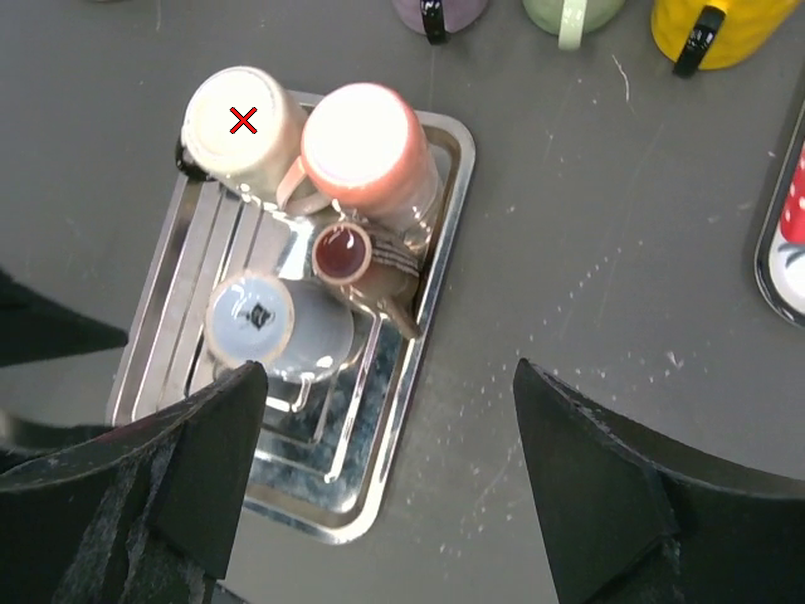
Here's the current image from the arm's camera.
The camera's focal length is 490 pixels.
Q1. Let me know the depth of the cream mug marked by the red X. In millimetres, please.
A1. 347

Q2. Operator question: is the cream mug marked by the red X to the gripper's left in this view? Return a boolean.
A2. true

